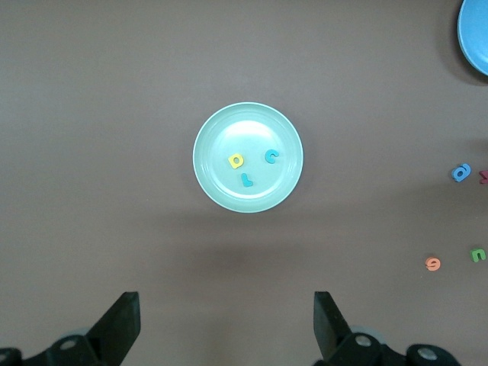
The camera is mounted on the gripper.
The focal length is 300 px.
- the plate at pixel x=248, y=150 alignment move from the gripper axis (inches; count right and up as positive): [0.5, 3.7]
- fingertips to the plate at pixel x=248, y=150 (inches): 15.9
